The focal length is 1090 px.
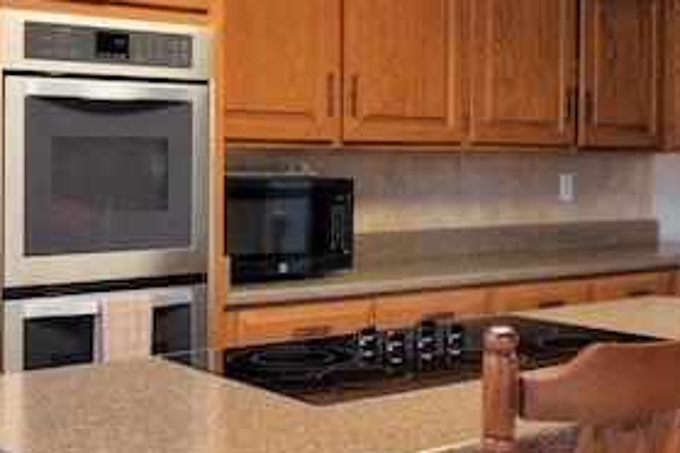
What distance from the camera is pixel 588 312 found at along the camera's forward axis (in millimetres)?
2557

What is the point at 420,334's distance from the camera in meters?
2.13

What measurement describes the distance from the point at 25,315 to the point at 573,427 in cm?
175

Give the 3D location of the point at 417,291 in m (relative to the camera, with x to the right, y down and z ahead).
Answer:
(0.27, 0.22, 3.66)

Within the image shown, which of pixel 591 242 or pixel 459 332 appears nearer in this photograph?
pixel 459 332

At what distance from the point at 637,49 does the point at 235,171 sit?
190 centimetres

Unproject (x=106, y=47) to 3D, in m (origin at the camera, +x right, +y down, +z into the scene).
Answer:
(-0.61, -0.47, 2.96)

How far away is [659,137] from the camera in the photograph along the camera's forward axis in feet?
15.5

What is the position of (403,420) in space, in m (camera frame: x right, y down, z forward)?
(0.09, 0.27, 1.52)

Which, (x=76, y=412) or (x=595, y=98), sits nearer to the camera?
(x=76, y=412)

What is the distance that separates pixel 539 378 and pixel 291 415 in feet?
1.58

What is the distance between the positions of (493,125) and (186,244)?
1534 millimetres

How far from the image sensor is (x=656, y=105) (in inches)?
186

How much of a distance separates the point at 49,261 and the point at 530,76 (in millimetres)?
2144

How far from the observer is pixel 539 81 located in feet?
14.1

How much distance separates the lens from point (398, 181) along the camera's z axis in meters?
4.34

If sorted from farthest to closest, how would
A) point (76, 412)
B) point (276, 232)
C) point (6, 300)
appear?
1. point (276, 232)
2. point (6, 300)
3. point (76, 412)

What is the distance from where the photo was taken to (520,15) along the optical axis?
13.9 feet

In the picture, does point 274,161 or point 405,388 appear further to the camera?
point 274,161

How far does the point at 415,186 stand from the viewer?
439 cm

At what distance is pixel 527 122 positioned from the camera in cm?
428

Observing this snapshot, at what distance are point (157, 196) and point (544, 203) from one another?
2237mm

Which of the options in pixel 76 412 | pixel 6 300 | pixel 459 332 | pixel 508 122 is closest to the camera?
pixel 76 412
